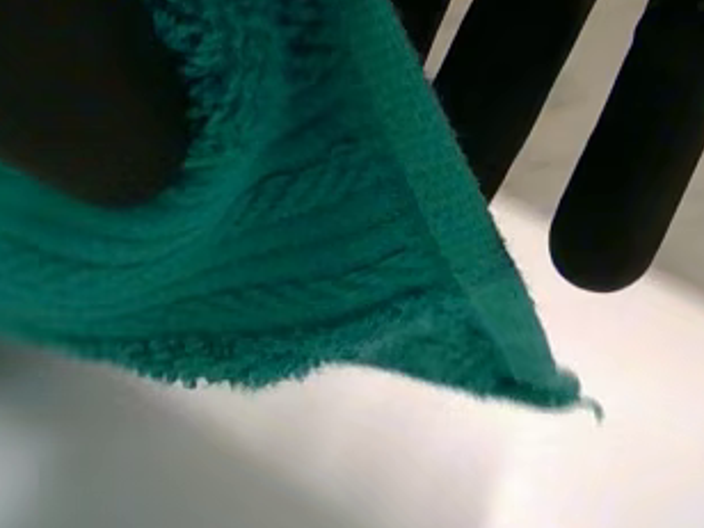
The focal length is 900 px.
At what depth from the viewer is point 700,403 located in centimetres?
35.2

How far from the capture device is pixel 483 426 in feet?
0.892

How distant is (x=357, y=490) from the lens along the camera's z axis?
0.737 ft

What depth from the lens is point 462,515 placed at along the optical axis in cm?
23.4

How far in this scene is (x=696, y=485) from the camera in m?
0.294

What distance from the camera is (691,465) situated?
305 millimetres

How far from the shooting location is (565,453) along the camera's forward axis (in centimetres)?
27.9

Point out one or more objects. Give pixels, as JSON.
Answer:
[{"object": "towel", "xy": [286, 222]}]

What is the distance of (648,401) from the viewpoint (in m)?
0.336
